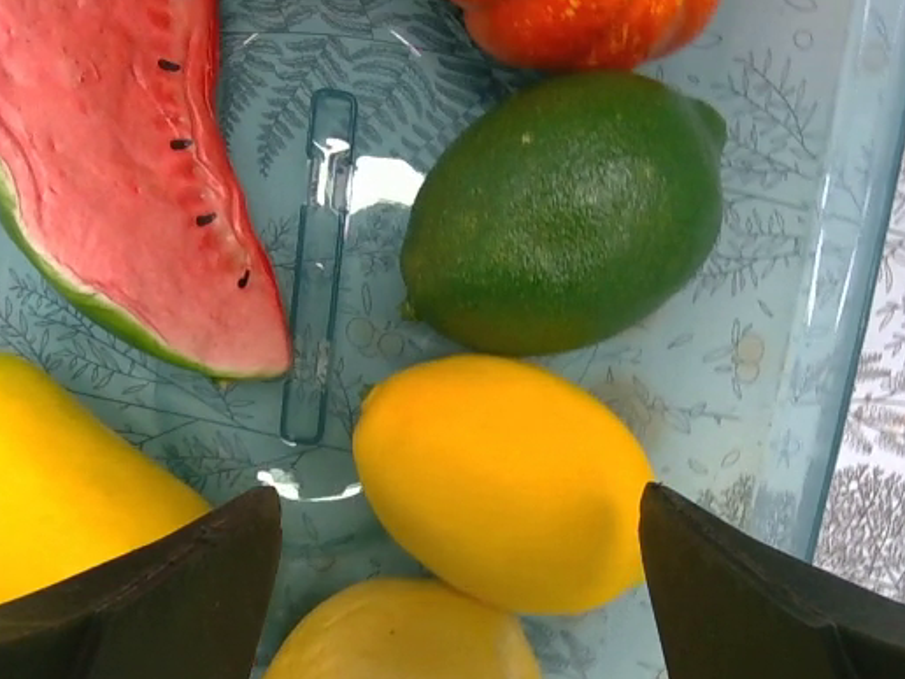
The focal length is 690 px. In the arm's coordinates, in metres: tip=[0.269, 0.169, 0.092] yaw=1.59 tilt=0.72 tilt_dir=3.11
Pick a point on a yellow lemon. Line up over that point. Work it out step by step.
Yellow lemon: at (497, 471)
Going straight down, the gripper lands at: (456, 481)
Error right in the picture ≈ 0.009 m
Error up in the picture ≈ 0.003 m
Picture right, in the arm's axes = (cos(yaw), sin(yaw)) = (cos(1.59), sin(1.59)) = (-0.019, 1.000)
Picture up, in the arm's axes = (-sin(yaw), cos(yaw)) = (-1.000, -0.019)
Move = error right × picture right + error up × picture up = 0.009 × (-0.019, 1.000) + 0.003 × (-1.000, -0.019) = (-0.003, 0.009) m
Goal = tip + move = (0.269, 0.169) + (-0.003, 0.009) = (0.266, 0.178) m
Distance to move = √((-0.003)² + 0.009²) = 0.009 m
Already lined up (within 0.02 m)? 0.009 < 0.02, so yes
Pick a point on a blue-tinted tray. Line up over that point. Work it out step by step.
Blue-tinted tray: at (732, 379)
Going straight down, the gripper lands at: (456, 481)
Error right in the picture ≈ 0.093 m
Error up in the picture ≈ 0.018 m
Picture right, in the arm's axes = (cos(yaw), sin(yaw)) = (cos(1.59), sin(1.59)) = (-0.019, 1.000)
Picture up, in the arm's axes = (-sin(yaw), cos(yaw)) = (-1.000, -0.019)
Move = error right × picture right + error up × picture up = 0.093 × (-0.019, 1.000) + 0.018 × (-1.000, -0.019) = (-0.020, 0.093) m
Goal = tip + move = (0.269, 0.169) + (-0.020, 0.093) = (0.249, 0.262) m
Distance to move = √((-0.020)² + 0.093²) = 0.095 m
Already lined up (within 0.02 m)? 0.095 ≥ 0.02, so no
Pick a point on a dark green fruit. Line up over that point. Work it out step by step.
Dark green fruit: at (567, 213)
Going straight down, the gripper lands at: (456, 481)
Error right in the picture ≈ 0.025 m
Error up in the picture ≈ 0.063 m
Picture right, in the arm's axes = (cos(yaw), sin(yaw)) = (cos(1.59), sin(1.59)) = (-0.019, 1.000)
Picture up, in the arm's axes = (-sin(yaw), cos(yaw)) = (-1.000, -0.019)
Move = error right × picture right + error up × picture up = 0.025 × (-0.019, 1.000) + 0.063 × (-1.000, -0.019) = (-0.063, 0.024) m
Goal = tip + move = (0.269, 0.169) + (-0.063, 0.024) = (0.206, 0.193) m
Distance to move = √((-0.063)² + 0.024²) = 0.067 m
Already lined up (within 0.02 m)? 0.067 ≥ 0.02, so no
